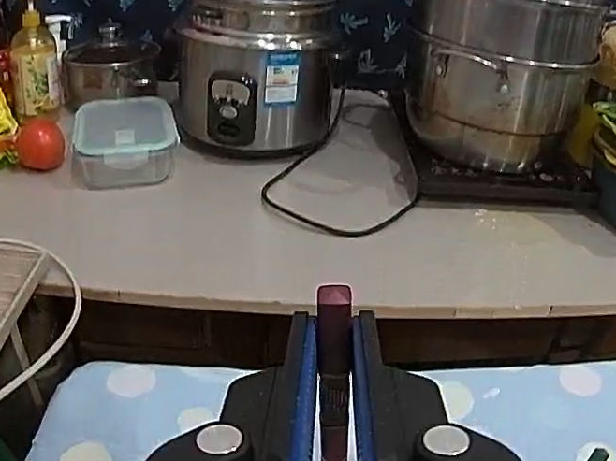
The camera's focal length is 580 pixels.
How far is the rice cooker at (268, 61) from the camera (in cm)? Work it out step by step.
Actual span ≈ 23.0 cm
Edge pixels: (179, 60), (335, 62)
Apparent span = sqrt((335 - 179)^2 + (62 - 60)^2) = 156 px
Depth = focal length * actual span / apparent span = 580 * 23.0 / 156 = 85.5 cm
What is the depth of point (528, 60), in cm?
70.6
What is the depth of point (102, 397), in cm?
48.7
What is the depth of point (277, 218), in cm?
72.8
